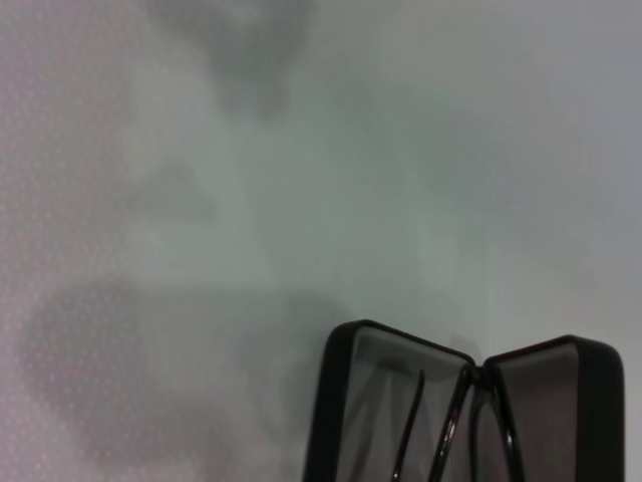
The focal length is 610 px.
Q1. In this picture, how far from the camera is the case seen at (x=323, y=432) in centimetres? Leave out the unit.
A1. 18.3

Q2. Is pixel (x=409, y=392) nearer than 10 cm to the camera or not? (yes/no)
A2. No.

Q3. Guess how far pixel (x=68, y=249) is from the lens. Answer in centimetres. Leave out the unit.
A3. 14.9

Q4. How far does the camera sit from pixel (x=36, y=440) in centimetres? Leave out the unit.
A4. 13.8

